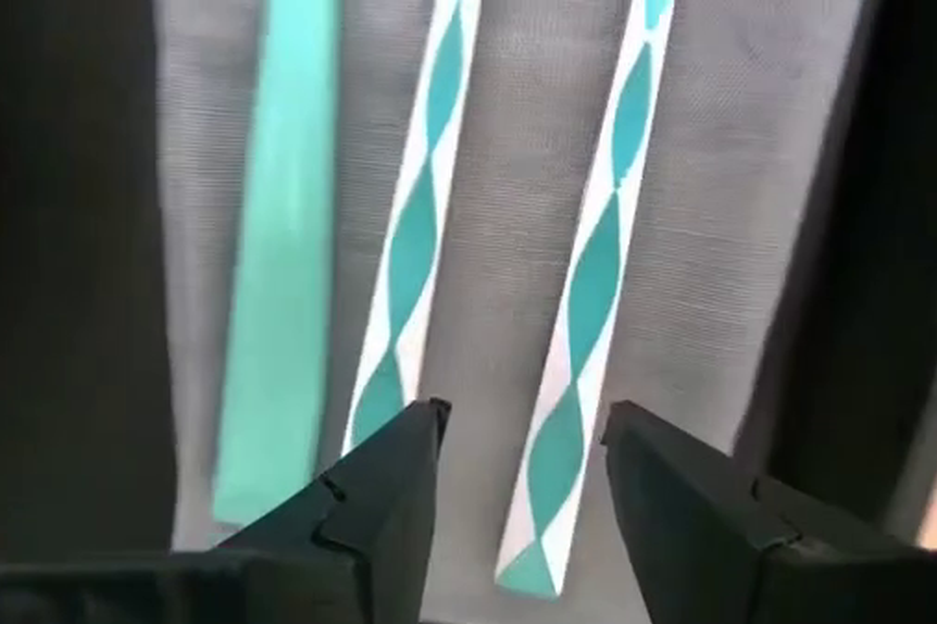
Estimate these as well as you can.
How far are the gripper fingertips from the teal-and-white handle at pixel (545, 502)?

Roughly 20 millimeters.

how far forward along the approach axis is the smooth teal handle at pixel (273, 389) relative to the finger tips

About 9 millimeters along the axis.

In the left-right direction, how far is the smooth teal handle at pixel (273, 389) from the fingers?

Close to 49 millimeters to the left.

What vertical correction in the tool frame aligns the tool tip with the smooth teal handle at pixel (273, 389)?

Roughly 5 millimeters up.

